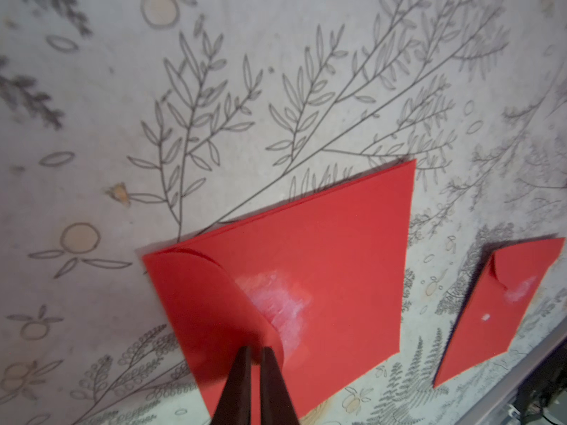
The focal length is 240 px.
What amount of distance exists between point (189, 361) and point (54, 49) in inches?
3.46

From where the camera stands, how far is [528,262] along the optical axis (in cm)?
19.1

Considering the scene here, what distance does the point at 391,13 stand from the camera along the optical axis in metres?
0.080

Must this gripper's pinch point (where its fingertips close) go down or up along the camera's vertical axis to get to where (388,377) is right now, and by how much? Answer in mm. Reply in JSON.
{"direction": "down", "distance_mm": 43}

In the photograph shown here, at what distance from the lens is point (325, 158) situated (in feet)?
0.274

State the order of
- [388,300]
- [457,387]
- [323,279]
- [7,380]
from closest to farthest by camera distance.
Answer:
[7,380]
[323,279]
[388,300]
[457,387]

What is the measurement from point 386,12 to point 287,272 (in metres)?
0.085

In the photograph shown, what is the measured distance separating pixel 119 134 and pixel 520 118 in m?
0.177

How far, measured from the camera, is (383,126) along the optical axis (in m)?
0.092

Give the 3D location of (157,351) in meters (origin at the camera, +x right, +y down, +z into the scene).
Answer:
(-0.041, 0.042, 0.072)

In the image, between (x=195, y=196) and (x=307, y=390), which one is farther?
(x=307, y=390)

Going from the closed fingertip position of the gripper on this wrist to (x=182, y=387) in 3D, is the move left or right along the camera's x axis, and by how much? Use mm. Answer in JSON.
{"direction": "left", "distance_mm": 27}

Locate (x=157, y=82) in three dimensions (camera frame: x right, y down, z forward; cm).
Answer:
(-3.0, -2.9, 5.4)

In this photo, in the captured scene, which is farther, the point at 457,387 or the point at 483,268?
the point at 457,387

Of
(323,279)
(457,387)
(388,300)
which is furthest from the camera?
(457,387)

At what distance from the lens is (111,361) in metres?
0.066

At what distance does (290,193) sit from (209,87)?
0.125 feet

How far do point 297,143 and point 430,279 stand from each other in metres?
0.115

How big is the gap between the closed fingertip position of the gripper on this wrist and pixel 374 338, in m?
0.069

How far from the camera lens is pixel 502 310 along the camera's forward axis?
0.658 feet

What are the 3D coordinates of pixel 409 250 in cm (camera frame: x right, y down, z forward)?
(6.2, 1.8, 12.4)

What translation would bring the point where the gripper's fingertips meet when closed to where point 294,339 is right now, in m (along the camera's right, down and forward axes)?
(0.014, -0.003, 0.007)

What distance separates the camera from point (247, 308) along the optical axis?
0.083 metres

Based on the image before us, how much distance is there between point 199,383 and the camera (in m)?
0.084

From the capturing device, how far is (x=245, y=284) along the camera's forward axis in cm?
8.1

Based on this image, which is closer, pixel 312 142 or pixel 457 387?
pixel 312 142

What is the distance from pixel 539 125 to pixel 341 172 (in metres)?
0.132
